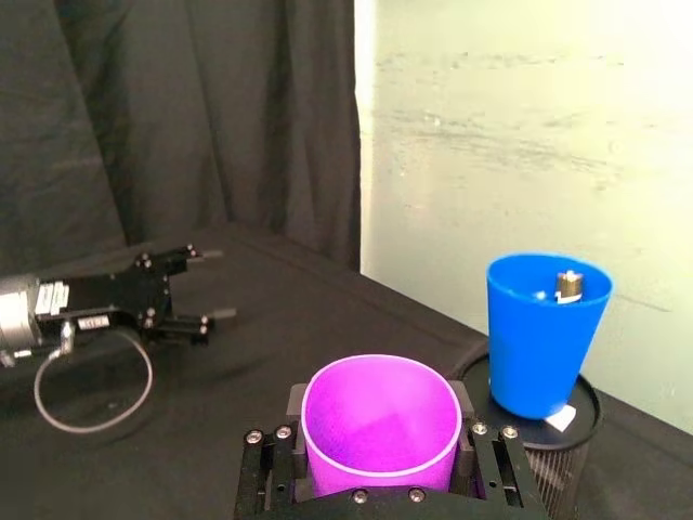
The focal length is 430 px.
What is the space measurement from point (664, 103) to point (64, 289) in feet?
2.302

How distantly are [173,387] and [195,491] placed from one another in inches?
5.16

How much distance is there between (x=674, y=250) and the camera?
577 mm

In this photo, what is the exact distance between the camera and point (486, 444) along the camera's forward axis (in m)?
0.136

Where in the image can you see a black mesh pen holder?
(552, 464)

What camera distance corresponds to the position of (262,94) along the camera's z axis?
32.53 inches

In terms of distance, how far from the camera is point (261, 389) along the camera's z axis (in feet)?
1.384

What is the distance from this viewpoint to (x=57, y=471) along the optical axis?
1.113ft

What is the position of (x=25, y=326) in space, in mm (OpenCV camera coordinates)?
(-243, 50, 321)

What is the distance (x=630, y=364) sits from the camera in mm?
668

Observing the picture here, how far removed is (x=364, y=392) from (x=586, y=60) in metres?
0.630

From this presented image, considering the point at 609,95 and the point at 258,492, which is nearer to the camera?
the point at 258,492

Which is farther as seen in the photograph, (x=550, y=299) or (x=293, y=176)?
(x=293, y=176)

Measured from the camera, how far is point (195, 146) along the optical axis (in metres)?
0.796

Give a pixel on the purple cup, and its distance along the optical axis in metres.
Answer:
[379,423], 0.167 metres

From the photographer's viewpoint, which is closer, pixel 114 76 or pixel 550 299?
pixel 550 299

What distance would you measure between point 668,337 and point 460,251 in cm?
36.5

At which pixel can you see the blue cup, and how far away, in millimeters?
(544, 334), 213 millimeters

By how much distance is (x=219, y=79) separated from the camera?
30.44 inches

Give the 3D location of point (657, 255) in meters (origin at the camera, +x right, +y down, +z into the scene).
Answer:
(0.439, -0.008, 0.594)
